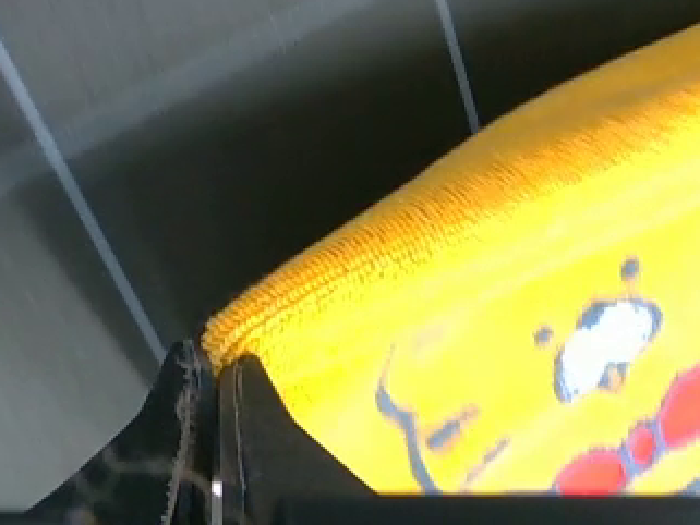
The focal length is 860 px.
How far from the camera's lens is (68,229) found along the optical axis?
0.195 m

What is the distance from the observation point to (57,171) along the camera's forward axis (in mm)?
189

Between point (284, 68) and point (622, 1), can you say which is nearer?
point (284, 68)

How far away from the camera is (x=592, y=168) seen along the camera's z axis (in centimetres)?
18.5

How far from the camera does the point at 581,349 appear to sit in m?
0.271

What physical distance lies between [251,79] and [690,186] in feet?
0.336

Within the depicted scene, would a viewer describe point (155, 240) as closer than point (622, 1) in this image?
Yes

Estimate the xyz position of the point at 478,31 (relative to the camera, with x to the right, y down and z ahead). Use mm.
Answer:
(33, -61, 230)

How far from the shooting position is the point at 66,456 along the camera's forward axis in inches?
8.47

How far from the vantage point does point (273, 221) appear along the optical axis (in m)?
0.221

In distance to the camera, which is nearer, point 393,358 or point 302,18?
point 302,18

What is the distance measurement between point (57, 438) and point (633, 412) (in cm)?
18.4

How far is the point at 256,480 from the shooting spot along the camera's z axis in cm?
8.5

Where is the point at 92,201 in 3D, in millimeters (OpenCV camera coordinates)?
(-60, -14, 195)

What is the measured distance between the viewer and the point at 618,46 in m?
0.255

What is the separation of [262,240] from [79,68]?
64 millimetres

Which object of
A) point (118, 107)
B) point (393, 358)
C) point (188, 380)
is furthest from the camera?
point (393, 358)

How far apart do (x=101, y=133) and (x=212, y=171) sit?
2.9 cm

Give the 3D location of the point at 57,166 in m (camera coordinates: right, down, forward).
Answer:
(-0.067, -0.022, 0.189)

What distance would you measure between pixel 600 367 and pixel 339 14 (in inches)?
5.51

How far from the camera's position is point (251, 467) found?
0.291 feet

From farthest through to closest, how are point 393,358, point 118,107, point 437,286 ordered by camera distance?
point 393,358 → point 118,107 → point 437,286
